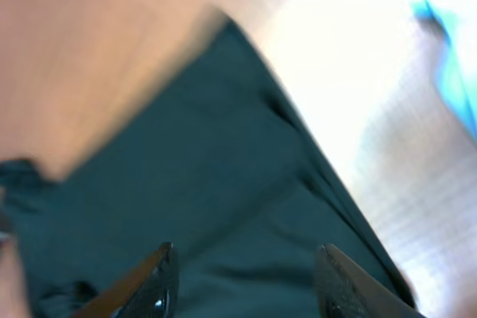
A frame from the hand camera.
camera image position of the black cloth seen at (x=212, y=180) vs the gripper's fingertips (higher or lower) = higher
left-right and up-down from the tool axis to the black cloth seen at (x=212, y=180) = 37 mm to the left and 93 mm down
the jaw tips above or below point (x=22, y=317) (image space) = above
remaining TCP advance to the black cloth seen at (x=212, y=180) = 206 mm
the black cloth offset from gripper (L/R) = 37 mm to the left
